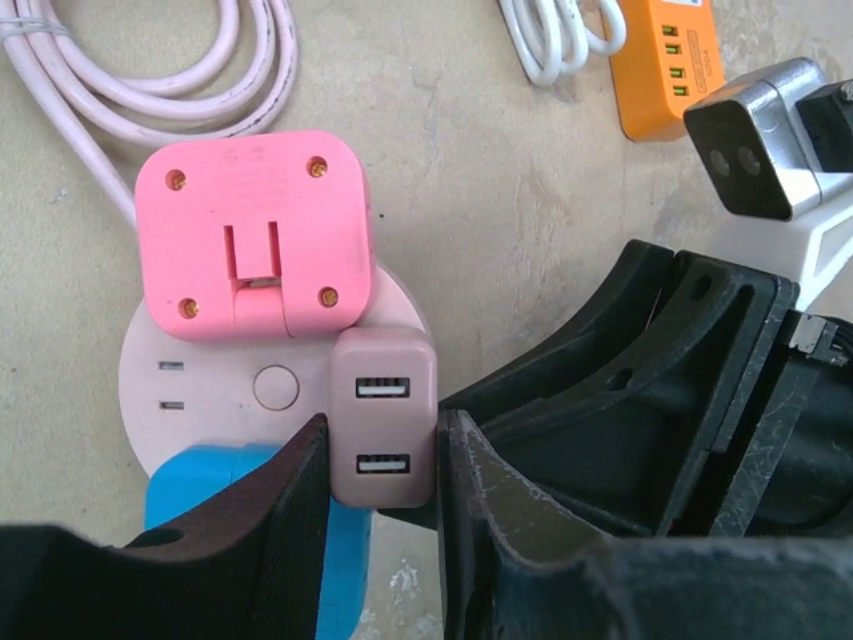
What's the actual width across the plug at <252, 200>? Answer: ~66 mm
